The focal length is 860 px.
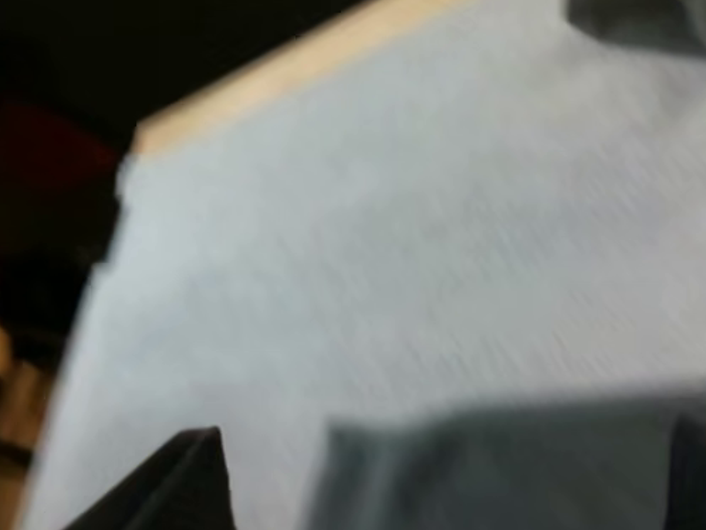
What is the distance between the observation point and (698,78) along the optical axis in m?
0.399

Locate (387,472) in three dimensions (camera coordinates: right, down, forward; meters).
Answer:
(0.017, 0.107, 0.442)

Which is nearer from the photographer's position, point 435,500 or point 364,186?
point 435,500

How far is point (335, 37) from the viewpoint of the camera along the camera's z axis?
2.104 feet

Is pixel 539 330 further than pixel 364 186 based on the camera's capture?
No

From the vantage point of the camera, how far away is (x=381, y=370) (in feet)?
1.555

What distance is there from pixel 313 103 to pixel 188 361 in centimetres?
20.5

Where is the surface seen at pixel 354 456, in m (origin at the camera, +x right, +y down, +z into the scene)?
(0.001, 0.103, 0.462)

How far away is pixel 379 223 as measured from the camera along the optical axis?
52.3 centimetres

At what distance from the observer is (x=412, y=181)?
51.7cm

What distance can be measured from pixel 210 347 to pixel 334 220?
0.426ft

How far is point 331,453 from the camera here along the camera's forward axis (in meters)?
0.476

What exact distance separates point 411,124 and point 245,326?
0.570 ft

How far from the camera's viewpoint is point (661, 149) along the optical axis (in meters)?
0.398

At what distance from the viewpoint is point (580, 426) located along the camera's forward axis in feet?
1.223

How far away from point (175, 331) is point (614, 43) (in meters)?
0.371

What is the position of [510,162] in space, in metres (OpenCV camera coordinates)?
(0.085, -0.055, 0.464)

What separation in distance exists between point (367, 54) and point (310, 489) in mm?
299

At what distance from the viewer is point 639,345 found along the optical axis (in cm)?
36.8

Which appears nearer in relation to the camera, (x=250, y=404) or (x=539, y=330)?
(x=539, y=330)

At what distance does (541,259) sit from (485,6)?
0.188 meters
